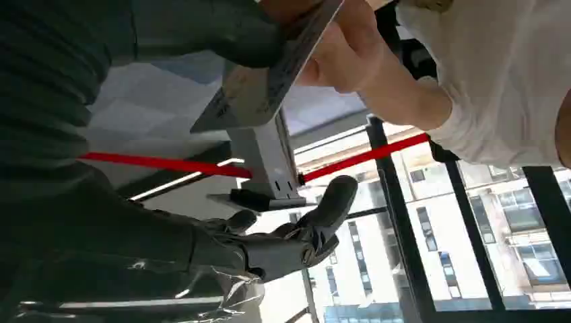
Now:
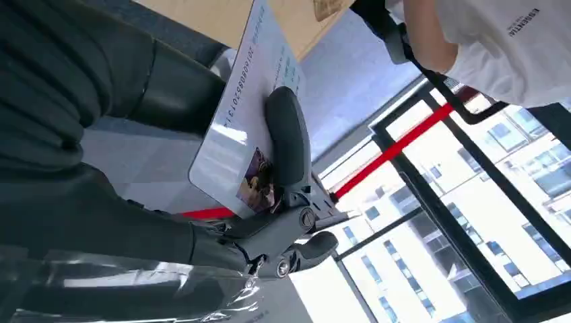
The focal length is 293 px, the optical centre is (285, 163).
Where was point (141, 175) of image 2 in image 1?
[133, 95]
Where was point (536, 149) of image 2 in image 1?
[518, 185]
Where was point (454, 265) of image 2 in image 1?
[403, 262]
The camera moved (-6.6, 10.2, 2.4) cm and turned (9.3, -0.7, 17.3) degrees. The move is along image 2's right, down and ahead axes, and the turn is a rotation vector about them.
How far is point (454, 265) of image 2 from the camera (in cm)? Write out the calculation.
Match in image 1: (403, 262)
Lens distortion: small
With the camera's turn undone = (403, 262) rotated by (-9.3, 0.7, -17.3) degrees = (448, 274)
Disparity in y = 274 − 265 = 9 px, too small to triangulate
Depth ≈ 312.1 cm
